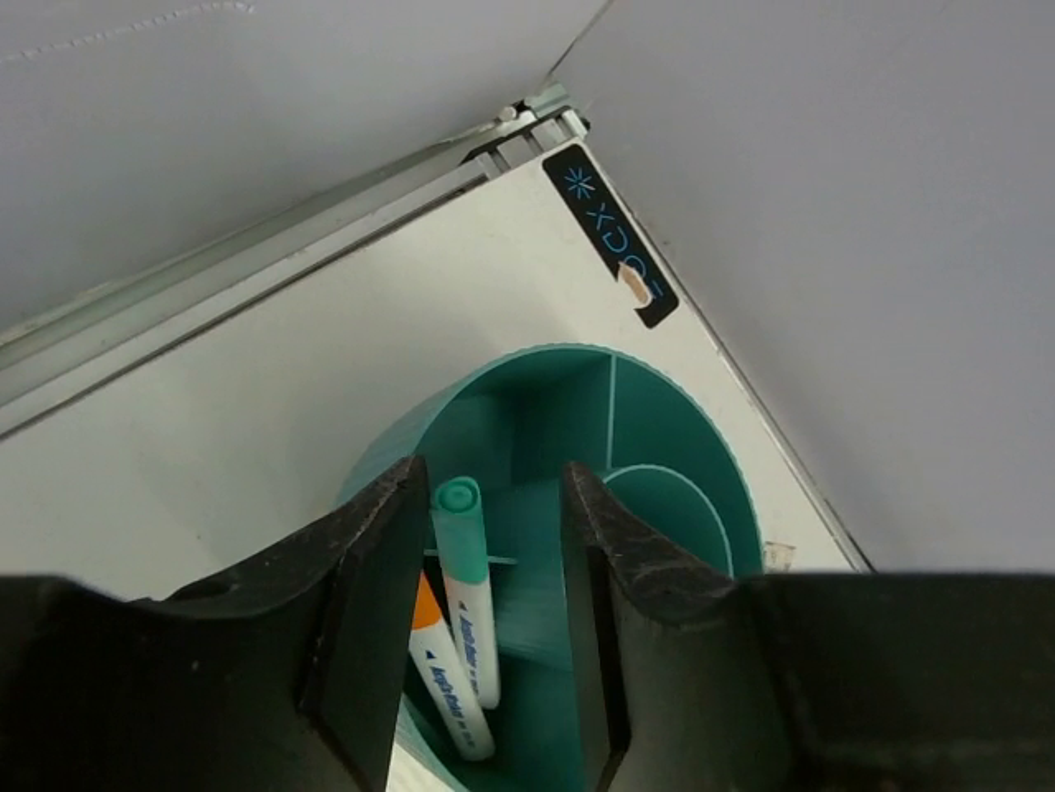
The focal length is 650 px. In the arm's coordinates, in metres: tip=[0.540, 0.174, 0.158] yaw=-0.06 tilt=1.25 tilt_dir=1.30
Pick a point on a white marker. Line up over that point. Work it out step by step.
White marker: at (455, 504)
Where the gripper would land: (478, 479)
Gap right in the image ≈ -0.005 m
Gap up in the image ≈ -0.006 m
Image right, in the arm's axes = (cos(yaw), sin(yaw)) = (cos(-0.06), sin(-0.06)) = (0.998, -0.060)
Image up, in the arm's axes = (-sin(yaw), cos(yaw)) = (0.060, 0.998)
Move = gap right · image right + gap up · image up = -0.005 · (0.998, -0.060) + (-0.006) · (0.060, 0.998) = (-0.005, -0.006) m
New position = tip + move = (0.540, 0.174) + (-0.005, -0.006) = (0.535, 0.168) m
Distance to move = √((-0.005)² + (-0.006)²) = 0.008 m
Lined up before moving (within 0.02 m)? 0.008 < 0.02, so yes
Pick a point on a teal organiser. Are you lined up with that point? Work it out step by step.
Teal organiser: at (544, 408)
Where the gripper would land: (478, 479)
Gap right in the image ≈ 0.063 m
Gap up in the image ≈ 0.045 m
Image right, in the arm's axes = (cos(yaw), sin(yaw)) = (cos(-0.06), sin(-0.06)) = (0.998, -0.060)
Image up, in the arm's axes = (-sin(yaw), cos(yaw)) = (0.060, 0.998)
Move = gap right · image right + gap up · image up = 0.063 · (0.998, -0.060) + 0.045 · (0.060, 0.998) = (0.066, 0.041) m
New position = tip + move = (0.540, 0.174) + (0.066, 0.041) = (0.606, 0.215) m
Distance to move = √(0.066² + 0.041²) = 0.078 m
Lined up (within 0.02 m)? 0.078 ≥ 0.02, so no
